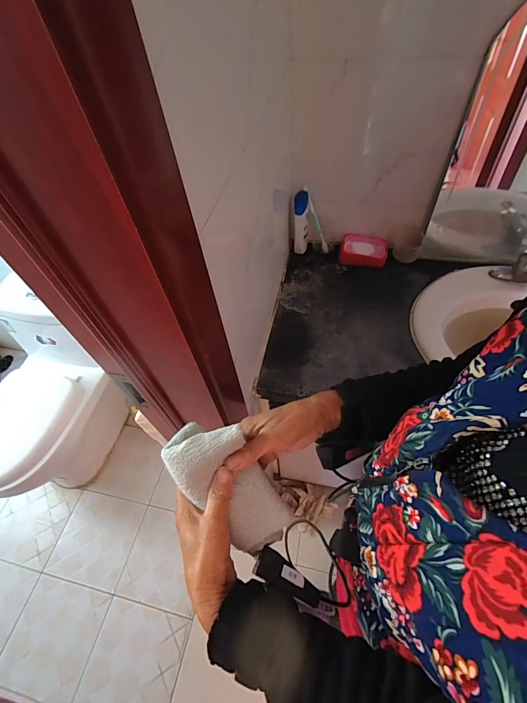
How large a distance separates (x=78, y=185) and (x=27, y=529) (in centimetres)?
158.2

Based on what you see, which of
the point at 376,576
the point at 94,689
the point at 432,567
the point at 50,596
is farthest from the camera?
the point at 50,596

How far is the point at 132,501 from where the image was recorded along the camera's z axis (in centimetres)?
135.4

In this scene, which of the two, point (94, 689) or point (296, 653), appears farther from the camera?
point (94, 689)

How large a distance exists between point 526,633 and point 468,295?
834 millimetres

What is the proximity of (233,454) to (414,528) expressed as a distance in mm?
186

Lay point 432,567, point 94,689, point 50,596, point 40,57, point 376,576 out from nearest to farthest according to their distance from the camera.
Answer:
point 40,57 → point 432,567 → point 376,576 → point 94,689 → point 50,596

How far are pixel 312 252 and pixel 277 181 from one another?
0.591 m

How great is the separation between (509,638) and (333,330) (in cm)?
68.4

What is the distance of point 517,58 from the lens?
4.663 feet

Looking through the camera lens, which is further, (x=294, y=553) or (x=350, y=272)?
(x=294, y=553)

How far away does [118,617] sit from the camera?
1145 mm

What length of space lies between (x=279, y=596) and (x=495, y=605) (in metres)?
0.218

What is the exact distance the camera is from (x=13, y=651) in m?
1.112

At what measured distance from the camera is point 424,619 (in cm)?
21.1

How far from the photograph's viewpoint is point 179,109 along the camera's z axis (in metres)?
0.980

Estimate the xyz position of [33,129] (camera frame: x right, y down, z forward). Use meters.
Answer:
(-0.139, -0.134, 0.204)

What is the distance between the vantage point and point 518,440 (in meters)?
0.209

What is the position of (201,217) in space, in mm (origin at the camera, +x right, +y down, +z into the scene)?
(-257, -550, 1392)

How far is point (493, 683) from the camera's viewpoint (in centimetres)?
16.0

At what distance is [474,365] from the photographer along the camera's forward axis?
0.888 ft

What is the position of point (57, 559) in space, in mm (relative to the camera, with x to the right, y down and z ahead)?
(-774, 779, 1267)
